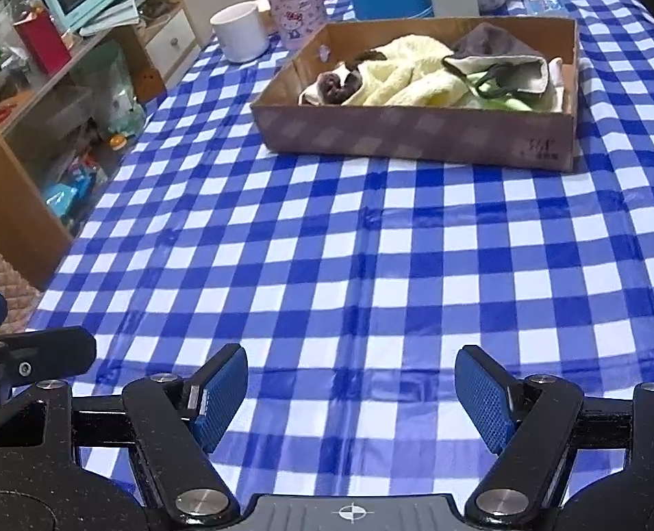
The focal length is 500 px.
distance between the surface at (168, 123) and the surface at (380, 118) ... 38.4 centimeters.
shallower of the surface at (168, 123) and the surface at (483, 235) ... The surface at (483, 235).
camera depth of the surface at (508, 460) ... 6.7 centimeters.
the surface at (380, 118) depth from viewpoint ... 47.9 centimeters.
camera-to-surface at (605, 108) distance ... 47.6 centimeters.
